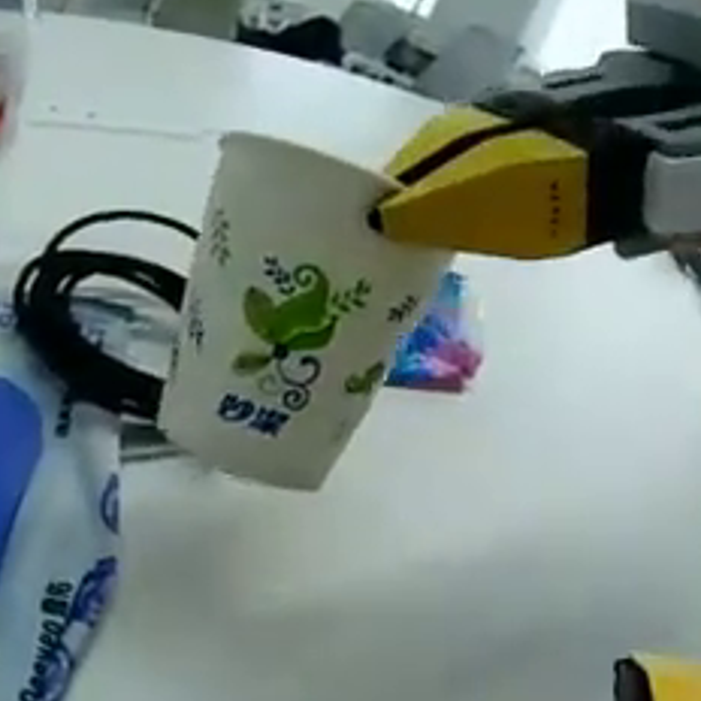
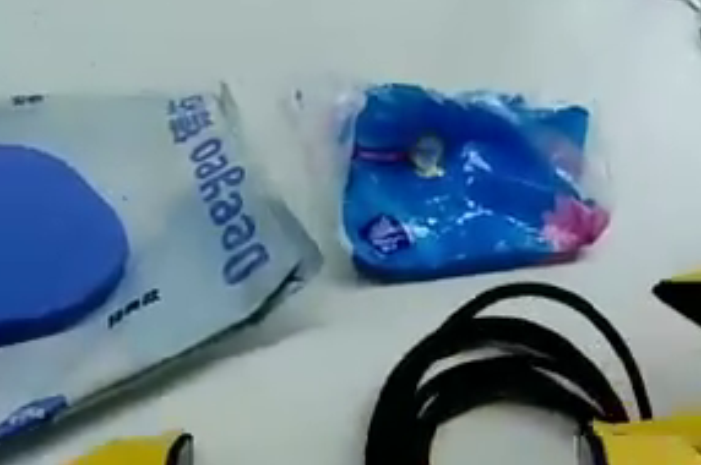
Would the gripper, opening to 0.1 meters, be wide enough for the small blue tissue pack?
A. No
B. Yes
B.
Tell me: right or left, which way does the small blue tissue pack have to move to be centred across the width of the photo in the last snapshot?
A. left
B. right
A.
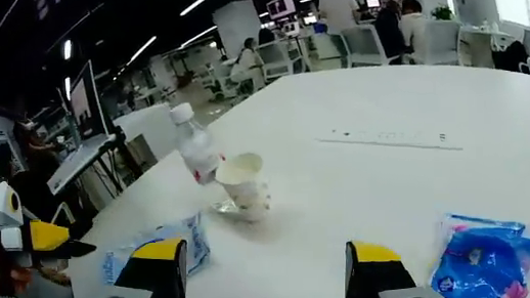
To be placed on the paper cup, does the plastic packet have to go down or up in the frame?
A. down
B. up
B.
